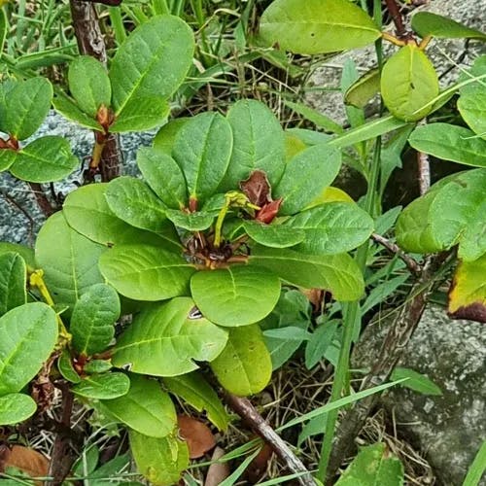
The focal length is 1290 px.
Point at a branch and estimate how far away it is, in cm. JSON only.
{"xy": [386, 361], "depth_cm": 96.8}
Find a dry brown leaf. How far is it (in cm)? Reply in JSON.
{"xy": [195, 435], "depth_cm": 108.6}
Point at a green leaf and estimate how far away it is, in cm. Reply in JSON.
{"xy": [106, 223], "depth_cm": 84.1}
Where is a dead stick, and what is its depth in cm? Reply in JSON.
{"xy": [399, 253], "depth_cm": 93.7}
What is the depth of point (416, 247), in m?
0.854
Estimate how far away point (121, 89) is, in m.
0.862
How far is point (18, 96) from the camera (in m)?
0.842
